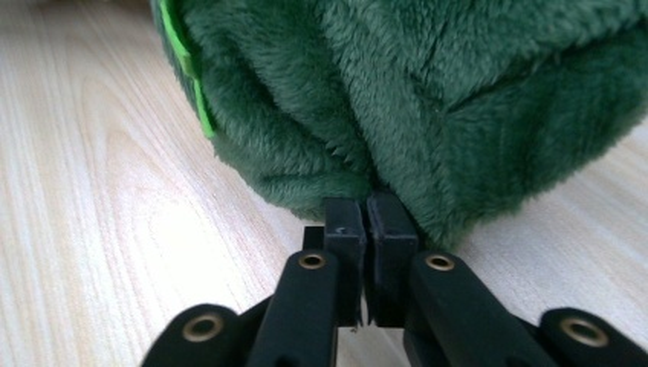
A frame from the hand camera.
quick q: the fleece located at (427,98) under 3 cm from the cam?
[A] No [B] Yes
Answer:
[A] No
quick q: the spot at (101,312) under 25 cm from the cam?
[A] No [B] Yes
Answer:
[B] Yes
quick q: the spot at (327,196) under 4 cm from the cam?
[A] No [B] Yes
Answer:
[A] No
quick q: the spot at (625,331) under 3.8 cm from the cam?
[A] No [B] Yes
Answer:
[A] No
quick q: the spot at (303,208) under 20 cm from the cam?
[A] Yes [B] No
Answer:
[A] Yes
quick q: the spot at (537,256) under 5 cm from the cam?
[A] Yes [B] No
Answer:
[B] No
